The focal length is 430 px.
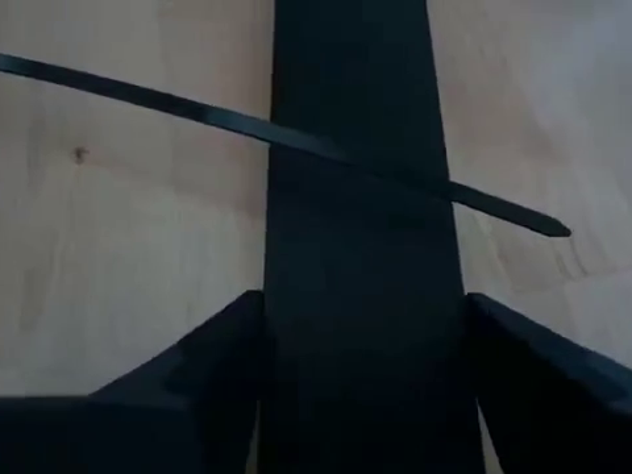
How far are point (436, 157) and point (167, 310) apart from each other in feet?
0.264

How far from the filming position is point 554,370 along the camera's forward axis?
6.7 cm

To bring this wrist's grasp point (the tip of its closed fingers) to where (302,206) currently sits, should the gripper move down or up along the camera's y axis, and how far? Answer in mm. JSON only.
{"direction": "up", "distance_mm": 27}

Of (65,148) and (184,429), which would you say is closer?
(184,429)

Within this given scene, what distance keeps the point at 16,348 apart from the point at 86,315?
1.7 centimetres

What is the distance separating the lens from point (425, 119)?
12.0 cm

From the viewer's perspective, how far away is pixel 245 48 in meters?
0.131

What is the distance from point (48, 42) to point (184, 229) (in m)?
0.077

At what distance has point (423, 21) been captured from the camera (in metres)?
0.130

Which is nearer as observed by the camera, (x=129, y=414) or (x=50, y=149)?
(x=129, y=414)

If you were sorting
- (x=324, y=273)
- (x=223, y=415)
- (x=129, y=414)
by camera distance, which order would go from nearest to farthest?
(x=129, y=414) → (x=223, y=415) → (x=324, y=273)

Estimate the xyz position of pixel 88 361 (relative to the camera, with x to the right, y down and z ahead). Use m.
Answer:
(-0.054, 0.029, 0.102)

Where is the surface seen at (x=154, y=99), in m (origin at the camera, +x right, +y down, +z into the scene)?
(-0.043, -0.037, 0.115)

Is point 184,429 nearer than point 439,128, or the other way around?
point 184,429

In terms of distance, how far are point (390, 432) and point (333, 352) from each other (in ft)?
0.069

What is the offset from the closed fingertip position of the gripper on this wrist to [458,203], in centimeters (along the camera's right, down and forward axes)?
(2.4, -2.8, 0.2)

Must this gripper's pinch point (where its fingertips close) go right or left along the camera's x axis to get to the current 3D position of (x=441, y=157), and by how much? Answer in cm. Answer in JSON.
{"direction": "right", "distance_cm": 2.1}

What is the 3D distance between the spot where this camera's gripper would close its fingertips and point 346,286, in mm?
10

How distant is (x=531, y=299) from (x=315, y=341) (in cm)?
5.5

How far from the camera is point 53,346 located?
0.337 feet

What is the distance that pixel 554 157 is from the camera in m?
0.119

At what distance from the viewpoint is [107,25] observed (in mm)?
134

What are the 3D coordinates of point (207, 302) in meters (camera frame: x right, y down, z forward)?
(-0.027, 0.016, 0.106)

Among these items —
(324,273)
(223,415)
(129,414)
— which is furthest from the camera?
(324,273)

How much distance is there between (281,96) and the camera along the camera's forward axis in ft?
0.399

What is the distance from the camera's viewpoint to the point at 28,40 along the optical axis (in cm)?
13.2
